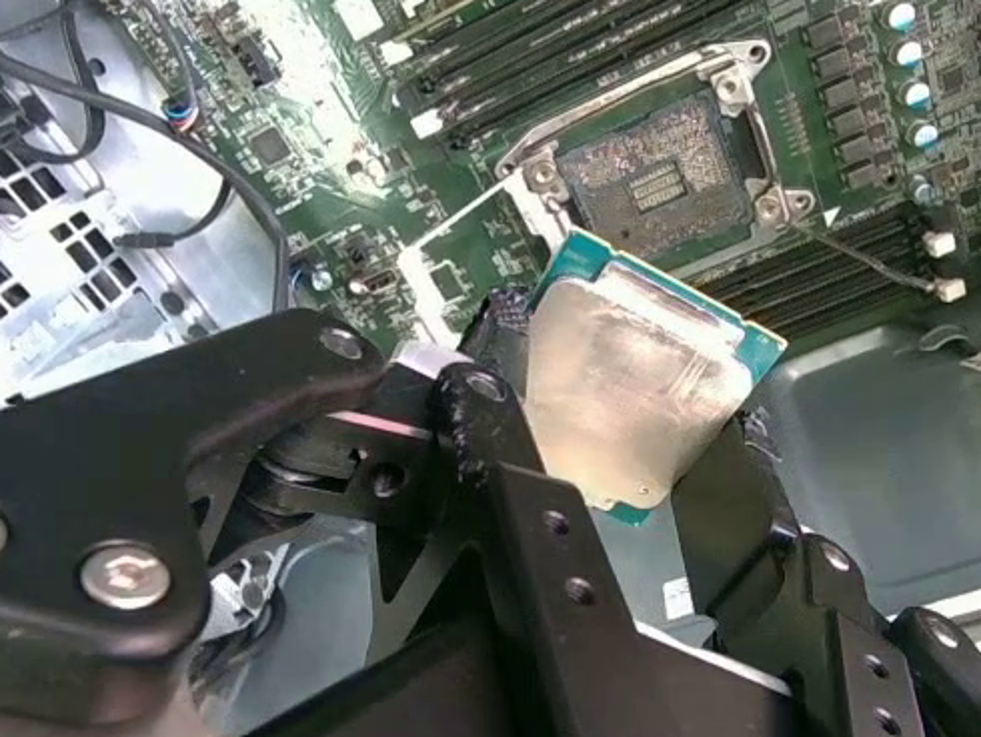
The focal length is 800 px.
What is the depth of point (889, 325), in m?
0.322
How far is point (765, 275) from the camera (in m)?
0.307
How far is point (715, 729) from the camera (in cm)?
8.1
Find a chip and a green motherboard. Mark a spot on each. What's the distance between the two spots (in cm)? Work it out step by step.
Chip: at (655, 185), depth ≈ 28.9 cm
Green motherboard: at (899, 105), depth ≈ 27.3 cm
Difference in the image plane ≈ 8.6 cm
Depth difference = 28.9 − 27.3 = 1.6 cm
Straight-line distance = √(difference in the image plane² + depth difference²) = √(8.6² + 1.6²) = 8.7 cm
